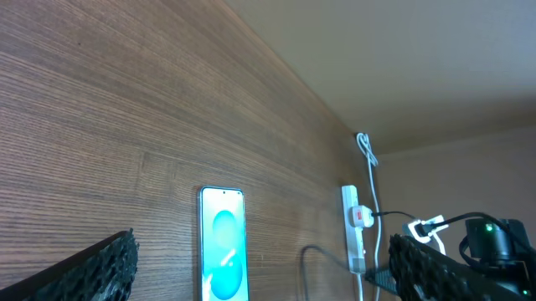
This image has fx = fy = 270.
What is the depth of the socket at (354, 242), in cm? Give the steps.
Real span ≈ 20.6 cm
Opposite edges: (349, 185), (358, 274)
Apparent span = √((358 − 349)² + (274 − 185)²) = 89 px
Distance = focal length × real span ÷ apparent span = 270 × 20.6 ÷ 89 = 62.5 cm
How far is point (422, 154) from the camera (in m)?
0.98
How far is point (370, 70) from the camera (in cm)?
59.8
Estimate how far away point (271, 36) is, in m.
0.50
